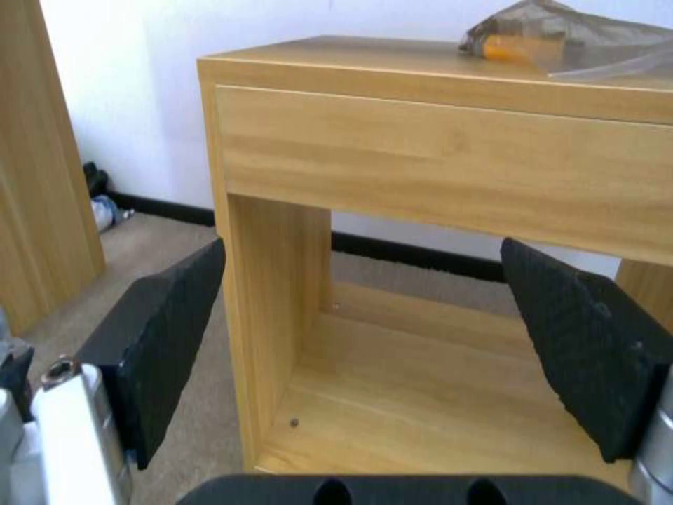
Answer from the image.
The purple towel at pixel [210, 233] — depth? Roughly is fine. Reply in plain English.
I can't find the purple towel in this picture.
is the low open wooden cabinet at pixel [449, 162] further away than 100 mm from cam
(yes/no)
Yes.
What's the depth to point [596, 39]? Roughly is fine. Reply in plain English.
Point [596, 39] has a depth from the camera of 274 mm.
